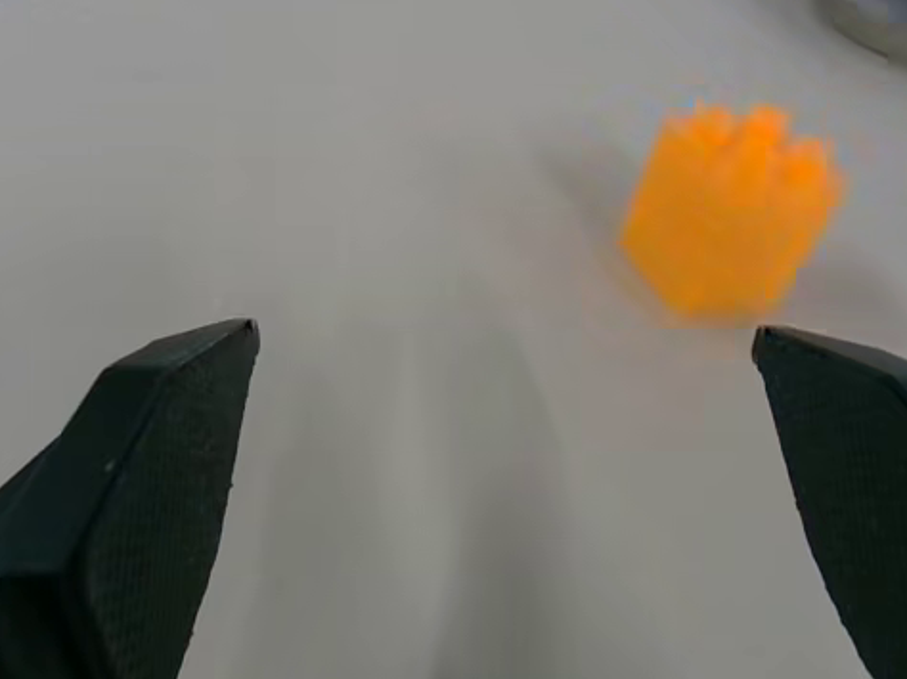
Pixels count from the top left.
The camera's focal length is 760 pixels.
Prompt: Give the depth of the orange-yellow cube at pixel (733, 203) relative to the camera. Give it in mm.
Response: About 199 mm

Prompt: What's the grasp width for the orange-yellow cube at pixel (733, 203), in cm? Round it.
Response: About 5 cm

